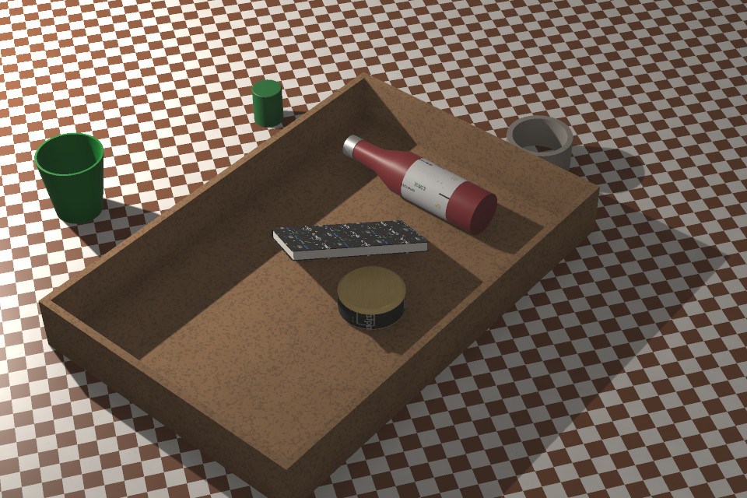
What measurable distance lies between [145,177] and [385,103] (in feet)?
1.160

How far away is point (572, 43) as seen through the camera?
7.307 feet

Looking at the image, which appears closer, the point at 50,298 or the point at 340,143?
the point at 50,298

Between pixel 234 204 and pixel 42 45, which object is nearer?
pixel 234 204

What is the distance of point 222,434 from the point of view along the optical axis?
5.175 ft

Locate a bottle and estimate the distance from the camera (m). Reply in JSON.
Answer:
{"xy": [427, 185], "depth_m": 1.894}

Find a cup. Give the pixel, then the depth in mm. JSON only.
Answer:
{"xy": [76, 188], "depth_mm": 1874}

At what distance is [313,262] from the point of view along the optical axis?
1862 millimetres

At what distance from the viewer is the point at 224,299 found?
1.813 metres

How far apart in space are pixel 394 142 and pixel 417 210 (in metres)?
0.151

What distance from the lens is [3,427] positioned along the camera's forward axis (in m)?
1.665

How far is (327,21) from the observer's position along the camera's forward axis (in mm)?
2277

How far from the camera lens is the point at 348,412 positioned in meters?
1.579

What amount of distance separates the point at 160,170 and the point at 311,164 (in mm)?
211

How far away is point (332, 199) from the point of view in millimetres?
1954

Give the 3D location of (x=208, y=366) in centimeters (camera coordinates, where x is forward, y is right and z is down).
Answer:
(173.0, -19.9, 14.1)

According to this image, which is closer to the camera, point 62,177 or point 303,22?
point 62,177

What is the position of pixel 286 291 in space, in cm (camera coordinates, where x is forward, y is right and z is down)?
(182.3, -11.0, 5.4)

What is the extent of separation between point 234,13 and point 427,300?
0.718 m
